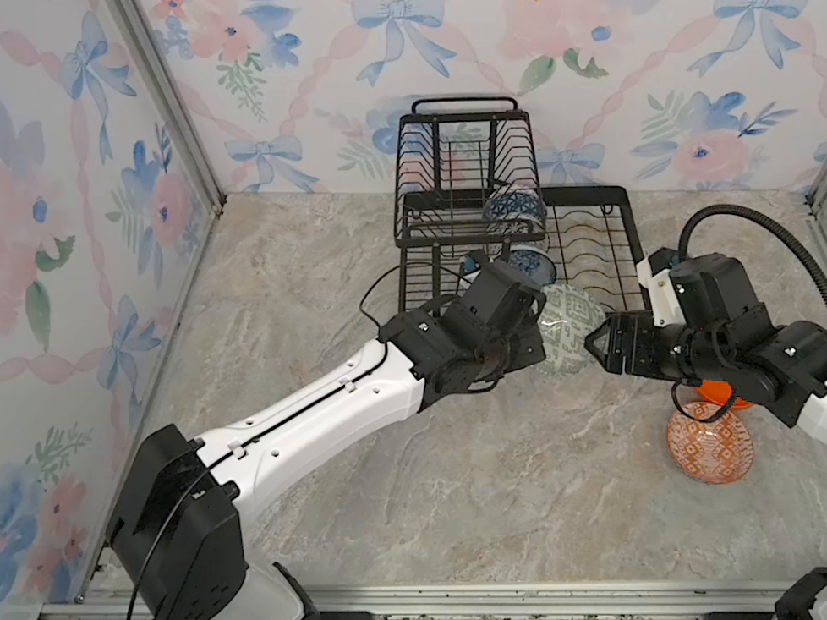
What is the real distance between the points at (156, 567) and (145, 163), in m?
0.774
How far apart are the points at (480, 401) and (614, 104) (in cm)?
55.7
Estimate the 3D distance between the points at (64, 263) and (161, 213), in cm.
28.1
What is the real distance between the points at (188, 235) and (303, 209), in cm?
21.7
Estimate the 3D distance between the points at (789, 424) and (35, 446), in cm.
83.7
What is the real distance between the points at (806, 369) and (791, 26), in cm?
68.5
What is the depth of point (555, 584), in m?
0.810
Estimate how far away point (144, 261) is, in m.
1.026
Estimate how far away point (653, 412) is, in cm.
95.1
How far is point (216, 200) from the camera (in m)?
1.236
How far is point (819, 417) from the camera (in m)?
0.511
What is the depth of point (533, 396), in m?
0.967
